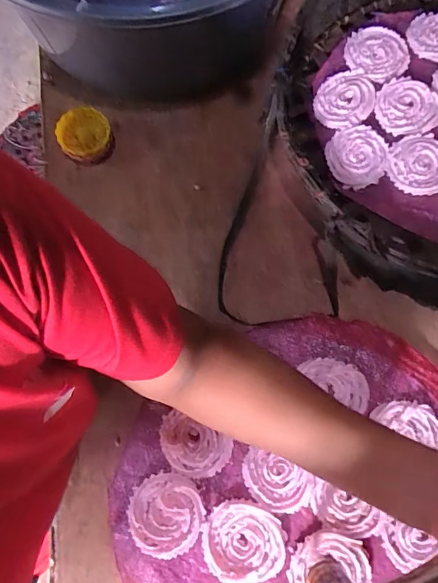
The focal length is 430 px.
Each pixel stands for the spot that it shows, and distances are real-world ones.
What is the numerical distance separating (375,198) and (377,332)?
14.8 centimetres

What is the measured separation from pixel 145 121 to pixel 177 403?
367 mm

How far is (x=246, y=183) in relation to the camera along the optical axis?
524 mm

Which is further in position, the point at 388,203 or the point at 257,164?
the point at 257,164

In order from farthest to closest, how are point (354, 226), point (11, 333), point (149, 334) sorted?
point (354, 226) → point (149, 334) → point (11, 333)

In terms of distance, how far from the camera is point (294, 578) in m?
0.41

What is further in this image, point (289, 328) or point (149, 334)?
point (289, 328)

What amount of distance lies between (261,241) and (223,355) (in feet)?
0.62

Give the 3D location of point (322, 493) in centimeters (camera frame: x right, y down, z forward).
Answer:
(10.4, 20.3, 43.3)

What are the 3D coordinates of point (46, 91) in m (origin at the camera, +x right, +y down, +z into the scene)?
(-0.227, -0.263, 0.567)

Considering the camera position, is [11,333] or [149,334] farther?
[149,334]

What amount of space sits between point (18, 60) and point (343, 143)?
1.65 meters

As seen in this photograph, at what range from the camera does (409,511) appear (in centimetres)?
30.8

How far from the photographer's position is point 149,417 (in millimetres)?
453

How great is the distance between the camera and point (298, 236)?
0.51 metres

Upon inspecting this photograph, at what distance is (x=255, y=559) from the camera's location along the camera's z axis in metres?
0.41

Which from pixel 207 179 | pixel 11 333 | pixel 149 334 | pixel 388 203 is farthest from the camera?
pixel 207 179

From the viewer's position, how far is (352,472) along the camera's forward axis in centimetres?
32.7

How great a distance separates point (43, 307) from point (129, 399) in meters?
0.26

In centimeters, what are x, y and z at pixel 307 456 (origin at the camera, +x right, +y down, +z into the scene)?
(7.1, 13.1, 34.3)

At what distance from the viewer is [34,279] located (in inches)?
8.63

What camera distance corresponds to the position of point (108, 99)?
56.3 cm

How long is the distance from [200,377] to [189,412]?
42mm
